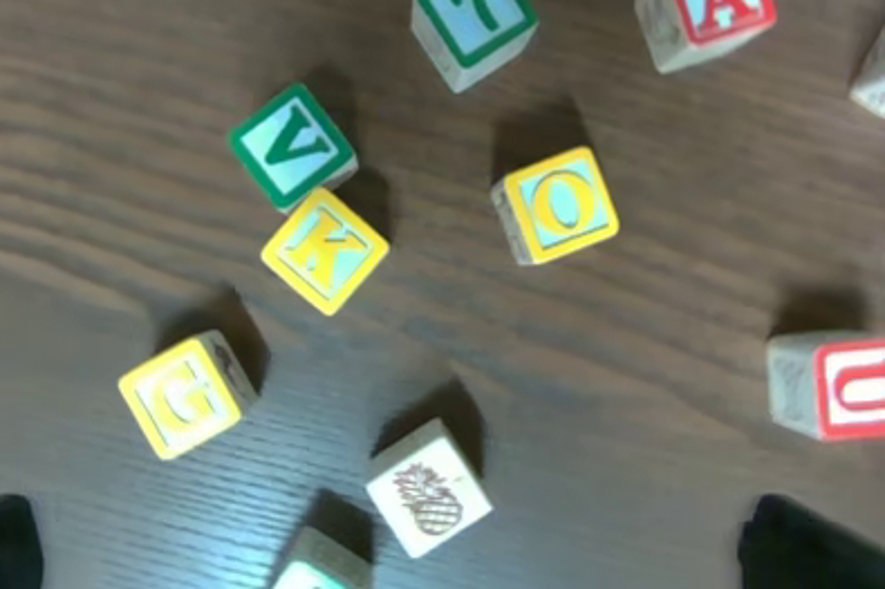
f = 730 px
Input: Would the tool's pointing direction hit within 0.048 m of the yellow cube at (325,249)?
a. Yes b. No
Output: a
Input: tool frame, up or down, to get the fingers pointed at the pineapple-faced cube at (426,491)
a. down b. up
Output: a
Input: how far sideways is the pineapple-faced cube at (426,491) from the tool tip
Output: right: 0.014 m
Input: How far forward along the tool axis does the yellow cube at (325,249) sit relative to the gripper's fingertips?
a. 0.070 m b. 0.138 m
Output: b
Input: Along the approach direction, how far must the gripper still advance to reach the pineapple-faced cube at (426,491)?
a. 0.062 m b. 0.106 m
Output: b
